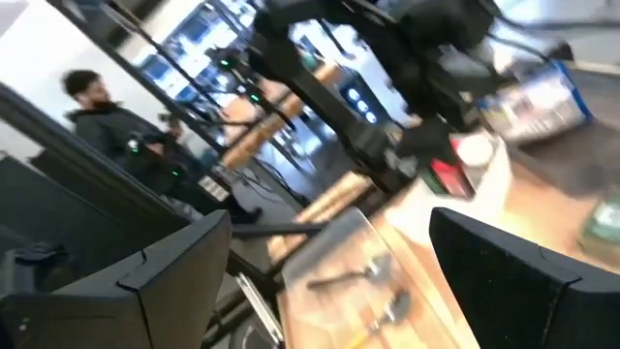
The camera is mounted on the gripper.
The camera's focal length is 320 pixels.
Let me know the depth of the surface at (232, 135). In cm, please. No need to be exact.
182 cm
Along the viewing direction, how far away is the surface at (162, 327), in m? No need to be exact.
0.07 m
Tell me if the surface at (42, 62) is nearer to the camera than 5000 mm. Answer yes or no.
yes
